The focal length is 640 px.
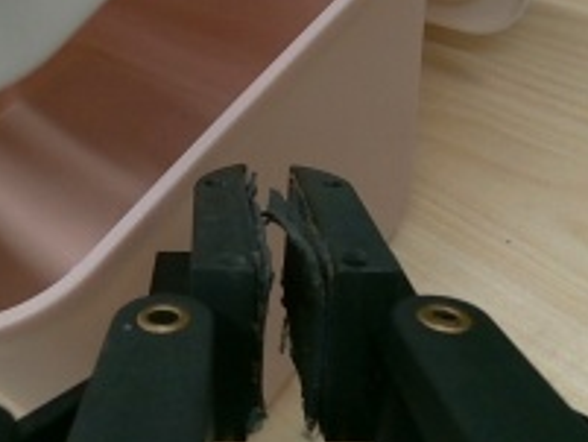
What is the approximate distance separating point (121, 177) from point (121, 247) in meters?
0.195

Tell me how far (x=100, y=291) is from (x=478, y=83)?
0.777ft

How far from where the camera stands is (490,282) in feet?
0.761

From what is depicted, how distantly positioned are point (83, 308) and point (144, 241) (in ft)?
0.055

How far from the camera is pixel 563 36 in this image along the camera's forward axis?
11.80 inches

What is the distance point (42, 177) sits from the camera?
0.280m

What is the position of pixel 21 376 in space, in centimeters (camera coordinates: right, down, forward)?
(-4.1, 2.4, 9.3)

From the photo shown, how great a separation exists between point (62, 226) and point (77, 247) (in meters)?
0.014

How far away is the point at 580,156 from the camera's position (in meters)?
0.259

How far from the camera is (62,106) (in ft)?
0.999

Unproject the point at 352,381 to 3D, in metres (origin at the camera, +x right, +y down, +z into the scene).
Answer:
(0.006, 0.018, 0.076)

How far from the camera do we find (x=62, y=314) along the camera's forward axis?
101 millimetres

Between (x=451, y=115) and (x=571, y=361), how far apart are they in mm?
112

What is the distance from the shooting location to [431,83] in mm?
292

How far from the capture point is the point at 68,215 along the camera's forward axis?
26.6 centimetres

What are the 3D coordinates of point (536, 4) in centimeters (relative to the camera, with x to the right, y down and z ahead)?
(11.6, -10.4, 31.5)

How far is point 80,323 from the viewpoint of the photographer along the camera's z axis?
9.0 cm

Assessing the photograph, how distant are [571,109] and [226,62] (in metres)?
0.146
